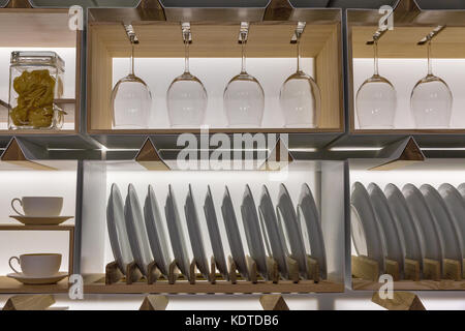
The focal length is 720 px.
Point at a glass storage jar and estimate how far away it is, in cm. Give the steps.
Position in the image: (35, 90)
Endpoints: (34, 128), (36, 51)
Size in pixels = sqrt((36 - 34)^2 + (128 - 51)^2) = 77 px
Actual size: about 18.4 cm
Depth = focal length * actual size / size in pixels = 720 * 18.4 / 77 = 172.1 cm
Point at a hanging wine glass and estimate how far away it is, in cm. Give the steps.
Position in the image: (300, 96)
Endpoints: (298, 31), (301, 126)
Size in pixels = sqrt((301 - 298)^2 + (126 - 31)^2) = 95 px
Actual size: about 22.5 cm
Depth = focal length * actual size / size in pixels = 720 * 22.5 / 95 = 170.5 cm
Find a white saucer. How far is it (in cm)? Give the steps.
Position in the image: (40, 219)
Endpoints: (9, 216), (72, 217)
Size in pixels = sqrt((72 - 9)^2 + (217 - 216)^2) = 63 px
Actual size: about 14.9 cm
Depth = focal length * actual size / size in pixels = 720 * 14.9 / 63 = 170.3 cm
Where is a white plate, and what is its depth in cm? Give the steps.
Position in the image: (215, 235)
Endpoints: (208, 186), (226, 279)
Size in pixels = sqrt((226 - 208)^2 + (279 - 186)^2) = 95 px
Actual size: about 22.0 cm
Depth = focal length * actual size / size in pixels = 720 * 22.0 / 95 = 166.7 cm
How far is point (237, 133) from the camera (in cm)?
165.0
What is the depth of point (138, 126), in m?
1.700
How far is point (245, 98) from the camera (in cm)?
169.4
